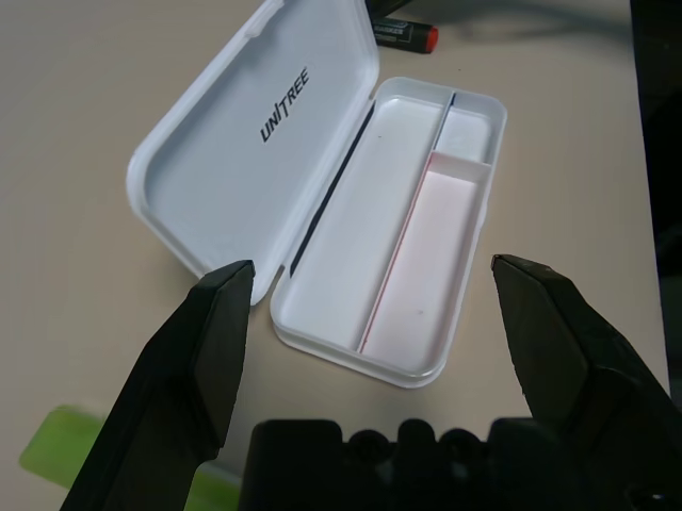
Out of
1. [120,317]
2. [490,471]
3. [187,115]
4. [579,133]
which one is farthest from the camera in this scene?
[579,133]

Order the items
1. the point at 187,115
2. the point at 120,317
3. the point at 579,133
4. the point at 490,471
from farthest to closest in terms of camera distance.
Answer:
the point at 579,133 → the point at 120,317 → the point at 187,115 → the point at 490,471

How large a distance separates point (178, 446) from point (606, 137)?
31.7 centimetres

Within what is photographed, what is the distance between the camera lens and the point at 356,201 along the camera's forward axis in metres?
0.242

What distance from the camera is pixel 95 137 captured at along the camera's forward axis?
10.56 inches

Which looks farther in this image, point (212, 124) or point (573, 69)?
point (573, 69)

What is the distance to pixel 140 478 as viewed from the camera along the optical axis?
0.211 ft

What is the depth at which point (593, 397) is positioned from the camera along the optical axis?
0.252ft

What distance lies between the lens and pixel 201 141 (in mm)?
164

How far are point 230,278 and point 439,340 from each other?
12.7 centimetres

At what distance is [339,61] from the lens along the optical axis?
0.252 meters

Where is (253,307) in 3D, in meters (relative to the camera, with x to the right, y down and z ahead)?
(-0.043, 0.025, 0.208)

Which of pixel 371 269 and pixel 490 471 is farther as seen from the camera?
pixel 371 269

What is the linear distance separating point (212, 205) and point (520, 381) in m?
0.130

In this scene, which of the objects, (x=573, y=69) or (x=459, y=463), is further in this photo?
(x=573, y=69)

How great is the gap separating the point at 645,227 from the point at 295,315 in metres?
0.207

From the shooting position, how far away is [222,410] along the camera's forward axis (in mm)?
88

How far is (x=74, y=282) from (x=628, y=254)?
29.6 cm

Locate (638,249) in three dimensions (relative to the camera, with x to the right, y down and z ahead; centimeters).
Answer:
(16.6, -0.4, 23.5)

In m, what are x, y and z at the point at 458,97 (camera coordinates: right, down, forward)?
(0.081, -0.110, 0.290)

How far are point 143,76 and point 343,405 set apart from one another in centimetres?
26.9

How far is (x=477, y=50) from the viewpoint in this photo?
334mm

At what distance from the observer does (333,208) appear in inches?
9.39
